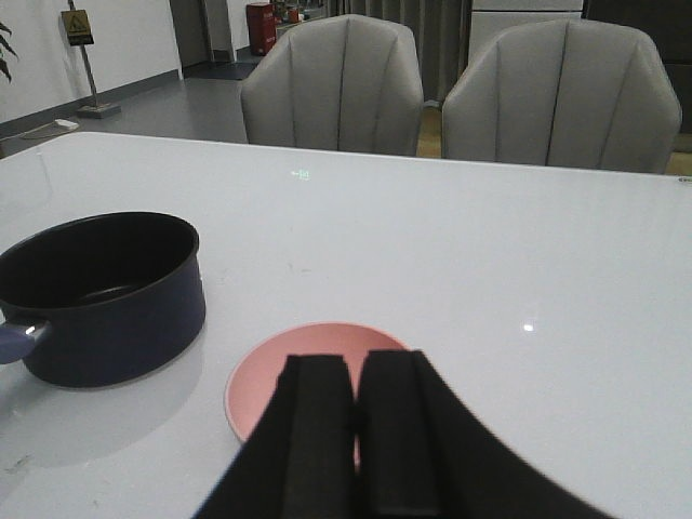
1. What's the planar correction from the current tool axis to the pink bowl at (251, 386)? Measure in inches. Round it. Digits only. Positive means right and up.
[-3, -6]
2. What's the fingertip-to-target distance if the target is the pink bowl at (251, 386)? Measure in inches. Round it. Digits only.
11
